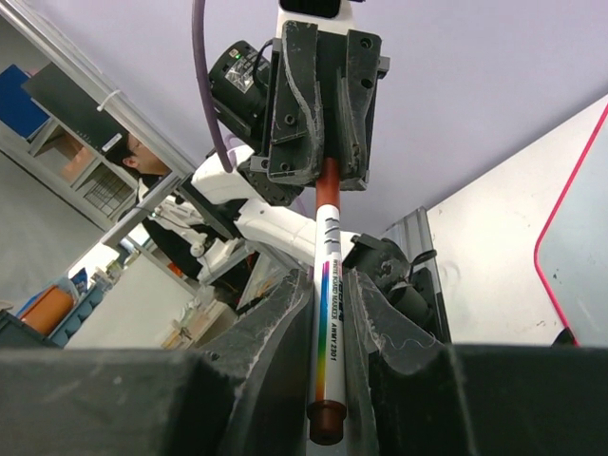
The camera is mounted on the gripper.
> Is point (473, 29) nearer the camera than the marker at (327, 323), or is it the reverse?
The marker at (327, 323).
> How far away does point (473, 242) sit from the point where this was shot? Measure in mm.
614 mm.
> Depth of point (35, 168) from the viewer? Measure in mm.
2843 mm.
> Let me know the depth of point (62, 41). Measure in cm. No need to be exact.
70 cm.
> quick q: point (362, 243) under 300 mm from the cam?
No.
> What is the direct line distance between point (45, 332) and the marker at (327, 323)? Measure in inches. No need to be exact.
104 in.
